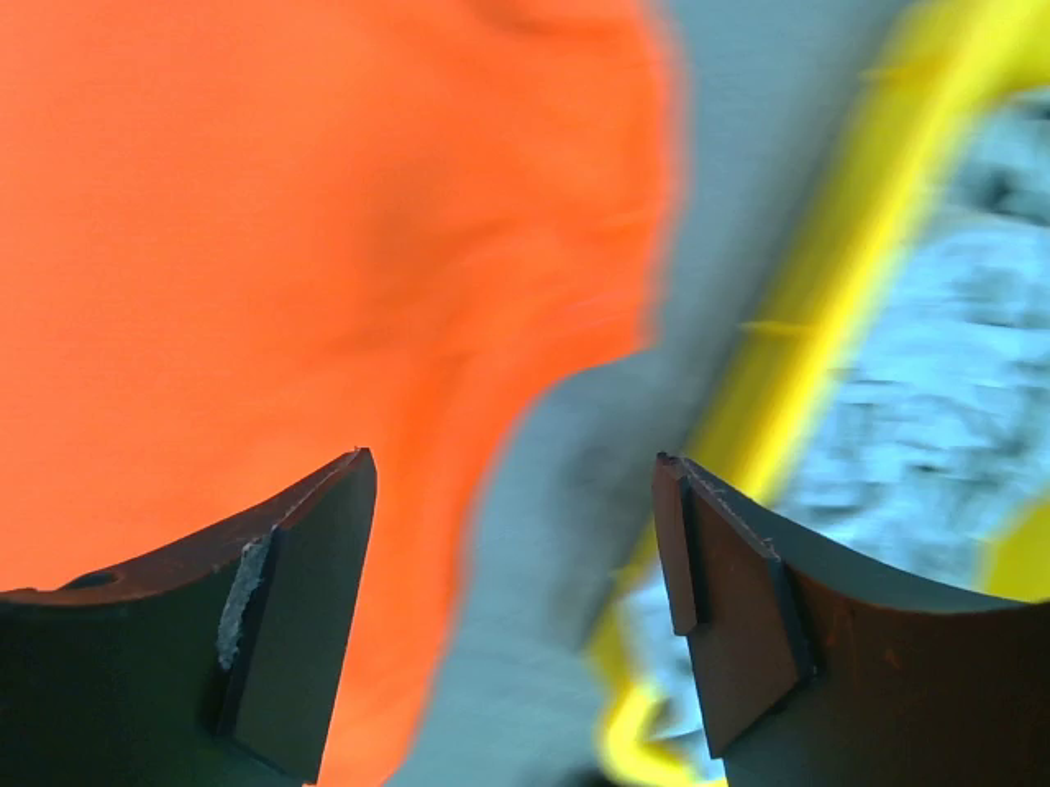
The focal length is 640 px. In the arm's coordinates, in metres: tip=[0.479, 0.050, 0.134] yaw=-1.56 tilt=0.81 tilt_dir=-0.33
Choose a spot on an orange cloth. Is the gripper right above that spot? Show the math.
Orange cloth: pixel (307, 230)
Going straight down, the gripper lands at: (429, 408)
Error right in the picture ≈ -0.043 m
Error up in the picture ≈ 0.065 m
Picture right, in the arm's axes = (cos(yaw), sin(yaw)) = (cos(-1.56), sin(-1.56)) = (0.011, -1.000)
Picture up, in the arm's axes = (-sin(yaw), cos(yaw)) = (1.000, 0.011)
Move = error right × picture right + error up × picture up = -0.043 × (0.011, -1.000) + 0.065 × (1.000, 0.011) = (0.065, 0.044) m
New position = tip + move = (0.479, 0.050) + (0.065, 0.044) = (0.544, 0.094) m
Distance to move = √(0.065² + 0.044²) = 0.078 m
Lined up (within 0.02 m)? 0.078 ≥ 0.02, so no
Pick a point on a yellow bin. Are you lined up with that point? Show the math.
Yellow bin: pixel (957, 56)
Going straight down, the gripper lands at: (429, 408)
Error right in the picture ≈ 0.186 m
Error up in the picture ≈ 0.133 m
Picture right, in the arm's axes = (cos(yaw), sin(yaw)) = (cos(-1.56), sin(-1.56)) = (0.011, -1.000)
Picture up, in the arm's axes = (-sin(yaw), cos(yaw)) = (1.000, 0.011)
Move = error right × picture right + error up × picture up = 0.186 × (0.011, -1.000) + 0.133 × (1.000, 0.011) = (0.135, -0.185) m
New position = tip + move = (0.479, 0.050) + (0.135, -0.185) = (0.614, -0.135) m
Distance to move = √(0.135² + (-0.185)²) = 0.229 m
Lined up (within 0.02 m)? 0.229 ≥ 0.02, so no
